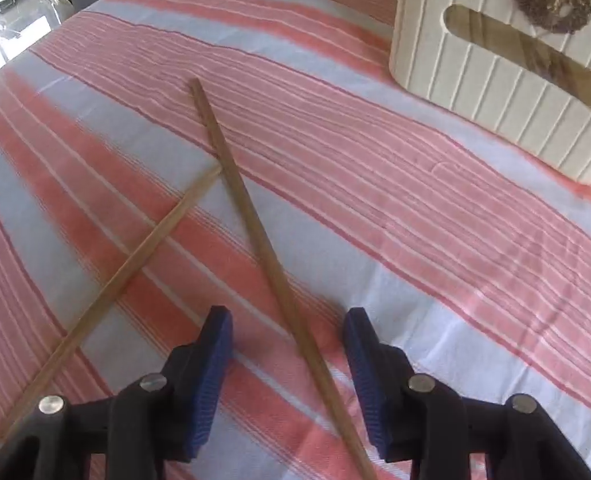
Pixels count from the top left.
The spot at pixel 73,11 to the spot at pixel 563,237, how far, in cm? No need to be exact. 195 cm
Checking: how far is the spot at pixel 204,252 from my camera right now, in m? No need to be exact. 0.14 m
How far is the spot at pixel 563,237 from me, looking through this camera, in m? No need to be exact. 0.14 m
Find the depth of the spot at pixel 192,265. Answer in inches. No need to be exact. 6 in
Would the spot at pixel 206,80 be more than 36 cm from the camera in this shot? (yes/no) no
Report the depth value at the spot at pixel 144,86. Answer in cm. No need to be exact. 20 cm
